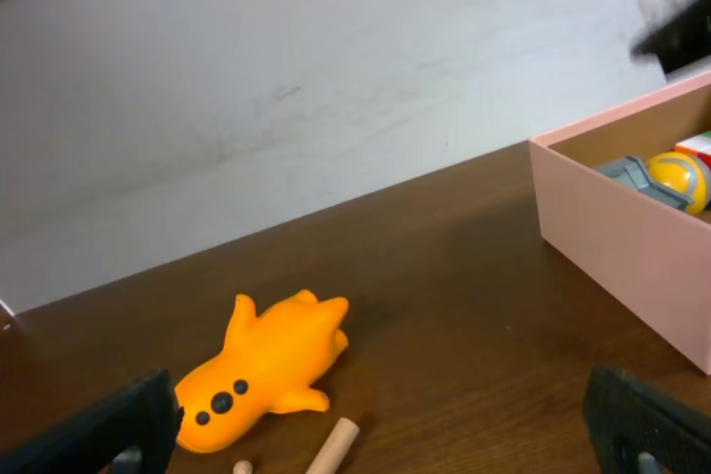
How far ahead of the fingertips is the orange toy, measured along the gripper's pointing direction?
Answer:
17 cm forward.
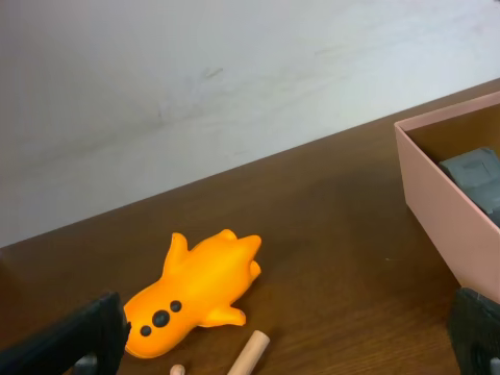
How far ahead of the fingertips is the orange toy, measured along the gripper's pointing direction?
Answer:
17 cm forward.
